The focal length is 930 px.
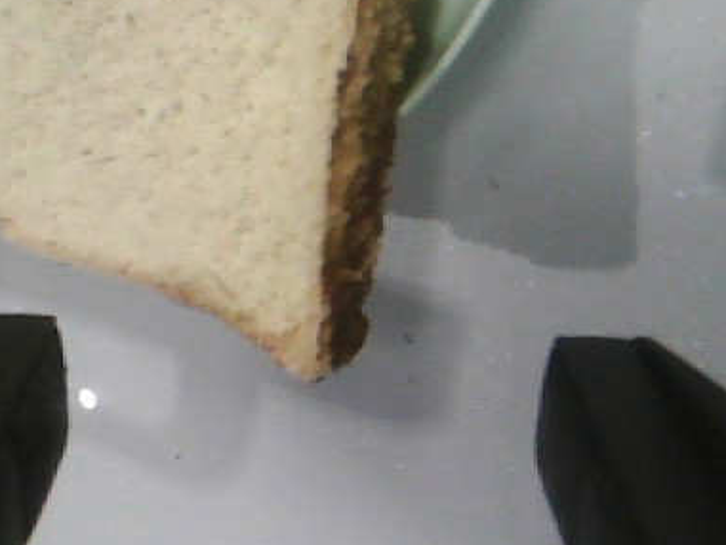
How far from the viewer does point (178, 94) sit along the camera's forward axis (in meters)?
0.169

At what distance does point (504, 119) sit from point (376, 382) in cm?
7.0

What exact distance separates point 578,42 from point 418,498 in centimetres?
10.8

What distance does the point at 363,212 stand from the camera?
15.4 centimetres

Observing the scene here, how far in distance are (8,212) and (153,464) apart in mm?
97

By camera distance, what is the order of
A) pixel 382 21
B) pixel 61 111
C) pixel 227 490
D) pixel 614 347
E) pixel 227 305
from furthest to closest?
pixel 227 490 → pixel 61 111 → pixel 227 305 → pixel 382 21 → pixel 614 347

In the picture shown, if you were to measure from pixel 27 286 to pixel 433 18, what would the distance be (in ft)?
0.563

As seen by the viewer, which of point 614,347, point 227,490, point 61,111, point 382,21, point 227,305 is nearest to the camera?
point 614,347

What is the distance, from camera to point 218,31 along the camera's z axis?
161 mm

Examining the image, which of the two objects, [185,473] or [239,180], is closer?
[239,180]

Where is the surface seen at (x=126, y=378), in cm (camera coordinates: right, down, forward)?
(-6.7, 3.0, 26.5)

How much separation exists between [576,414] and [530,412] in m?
0.088

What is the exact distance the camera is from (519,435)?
193 millimetres

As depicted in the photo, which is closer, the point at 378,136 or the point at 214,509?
the point at 378,136

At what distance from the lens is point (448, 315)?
0.631 feet

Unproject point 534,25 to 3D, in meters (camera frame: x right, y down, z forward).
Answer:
(0.030, -0.043, 0.160)

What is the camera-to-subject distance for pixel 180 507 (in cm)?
27.0

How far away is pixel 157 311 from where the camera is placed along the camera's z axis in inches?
9.74

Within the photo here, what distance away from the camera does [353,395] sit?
0.709 feet

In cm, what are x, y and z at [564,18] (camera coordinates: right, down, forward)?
(3.4, -4.3, 15.7)

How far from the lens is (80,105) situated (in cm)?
18.6

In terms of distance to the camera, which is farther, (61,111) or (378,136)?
(61,111)
